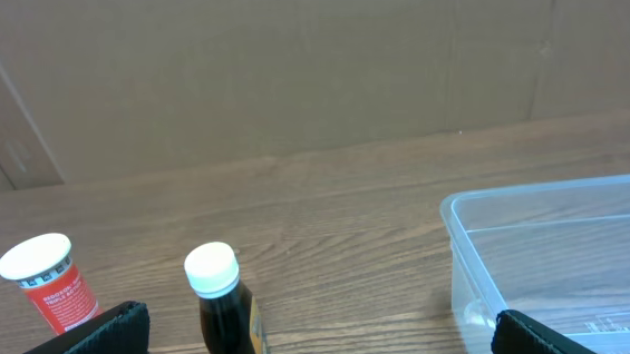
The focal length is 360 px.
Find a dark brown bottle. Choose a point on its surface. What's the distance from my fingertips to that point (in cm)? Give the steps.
Where the fingertips would meet: at (317, 323), depth ~ 9.5 cm
Dark brown bottle: at (231, 318), depth ~ 22.0 cm
Forward = object depth - fingertip depth = 22.0 - 9.5 = 12.5 cm
Right of the fingertips ~ -5.3 cm
Down from the fingertips ~ 4.1 cm
Total distance = sqrt(forward**2 + right**2 + down**2) = sqrt(12.5**2 + (-5.3)**2 + 4.1**2) = 14.2 cm
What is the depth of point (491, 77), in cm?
56.9
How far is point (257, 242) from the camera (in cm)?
41.2
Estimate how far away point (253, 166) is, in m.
0.590
